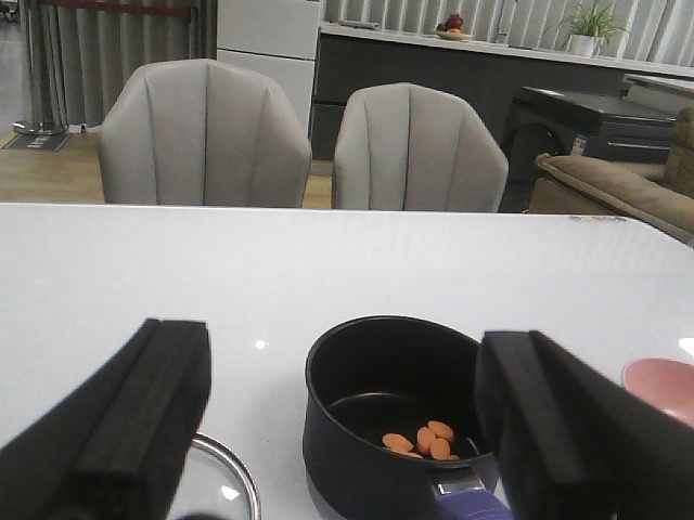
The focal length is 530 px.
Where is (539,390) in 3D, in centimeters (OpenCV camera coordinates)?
(3.2, 2.6, 9.0)

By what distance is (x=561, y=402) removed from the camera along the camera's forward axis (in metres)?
0.087

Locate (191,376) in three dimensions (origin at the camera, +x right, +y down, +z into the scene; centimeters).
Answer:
(-2.8, 2.5, 9.4)

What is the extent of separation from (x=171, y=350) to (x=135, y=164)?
3.981 ft

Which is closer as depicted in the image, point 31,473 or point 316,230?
point 31,473

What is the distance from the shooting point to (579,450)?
0.262 ft

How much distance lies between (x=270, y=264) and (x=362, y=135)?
685mm

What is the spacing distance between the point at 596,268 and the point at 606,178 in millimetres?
927

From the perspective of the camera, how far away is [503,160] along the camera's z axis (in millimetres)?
1373

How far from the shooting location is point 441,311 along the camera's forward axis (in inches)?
26.86

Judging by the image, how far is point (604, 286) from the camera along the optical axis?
81.1 cm

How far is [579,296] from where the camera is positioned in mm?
771

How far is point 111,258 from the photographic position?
69.4cm

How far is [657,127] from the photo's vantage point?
6.446 ft

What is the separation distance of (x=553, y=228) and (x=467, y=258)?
0.885 ft

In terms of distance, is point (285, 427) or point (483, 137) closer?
point (285, 427)

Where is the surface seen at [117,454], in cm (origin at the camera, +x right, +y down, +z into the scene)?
(-3.1, 3.0, 7.2)

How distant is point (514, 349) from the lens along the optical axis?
100 mm

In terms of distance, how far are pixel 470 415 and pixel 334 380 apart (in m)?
0.122

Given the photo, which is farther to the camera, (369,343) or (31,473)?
(369,343)

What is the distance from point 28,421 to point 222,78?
102.4cm

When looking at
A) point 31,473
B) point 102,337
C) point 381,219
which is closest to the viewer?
point 31,473

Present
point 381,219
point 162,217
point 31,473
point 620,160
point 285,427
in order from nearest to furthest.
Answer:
point 31,473, point 285,427, point 162,217, point 381,219, point 620,160
